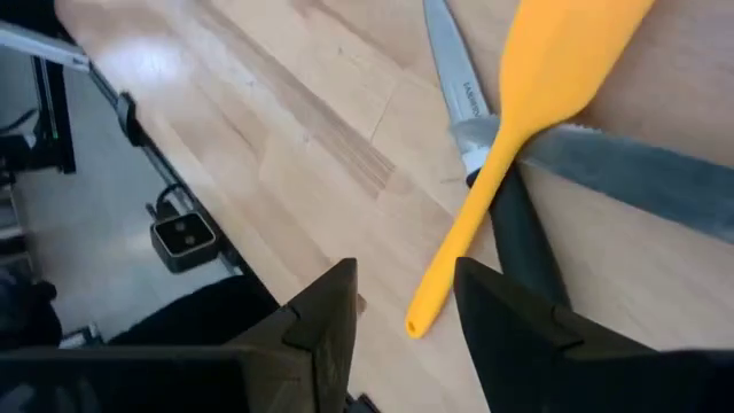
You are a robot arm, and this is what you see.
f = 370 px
If this photo were cropped to just its left half, would most of the knife near (523, 247) survive the crop?
1. no
2. yes
-> 1. no
Going from the bottom of the image toward the top, which do you get to later: the knife near (523, 247) or the yellow spatula near (569, 36)?
1. the yellow spatula
2. the knife
-> 1. the yellow spatula
